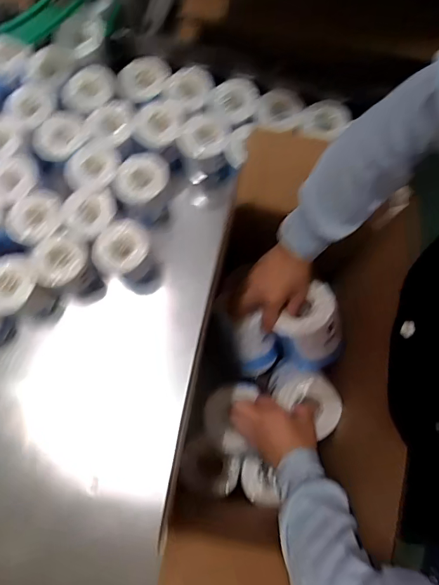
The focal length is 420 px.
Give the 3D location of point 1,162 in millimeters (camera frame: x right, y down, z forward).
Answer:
(-432, -258, 832)

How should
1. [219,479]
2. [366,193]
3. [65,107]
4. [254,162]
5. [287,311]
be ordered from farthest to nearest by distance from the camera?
1. [65,107]
2. [219,479]
3. [287,311]
4. [254,162]
5. [366,193]

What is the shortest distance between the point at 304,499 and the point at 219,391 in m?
0.212

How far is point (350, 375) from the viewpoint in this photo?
0.586 metres

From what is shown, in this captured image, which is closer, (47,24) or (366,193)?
(366,193)

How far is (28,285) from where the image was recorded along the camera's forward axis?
76.1cm

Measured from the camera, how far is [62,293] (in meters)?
0.854

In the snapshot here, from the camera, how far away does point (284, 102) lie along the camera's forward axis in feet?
2.812

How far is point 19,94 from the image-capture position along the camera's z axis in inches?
34.39

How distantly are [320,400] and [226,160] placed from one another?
0.545m

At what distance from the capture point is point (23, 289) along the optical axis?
29.86 inches

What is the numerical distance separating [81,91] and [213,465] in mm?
775

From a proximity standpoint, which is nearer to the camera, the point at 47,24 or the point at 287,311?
the point at 287,311

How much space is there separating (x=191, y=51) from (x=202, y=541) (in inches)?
34.96

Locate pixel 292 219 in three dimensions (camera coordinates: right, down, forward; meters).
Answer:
(0.093, -0.092, 0.531)

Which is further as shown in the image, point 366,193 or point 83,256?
point 83,256

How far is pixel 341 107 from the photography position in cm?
83.6

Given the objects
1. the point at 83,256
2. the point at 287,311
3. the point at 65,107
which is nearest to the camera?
the point at 287,311

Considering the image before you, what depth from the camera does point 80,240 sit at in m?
0.790

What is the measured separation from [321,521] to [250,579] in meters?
0.089

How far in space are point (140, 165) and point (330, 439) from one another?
0.603 m

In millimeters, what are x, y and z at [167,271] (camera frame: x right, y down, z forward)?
(-110, -45, 882)

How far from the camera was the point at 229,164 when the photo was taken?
0.902 m
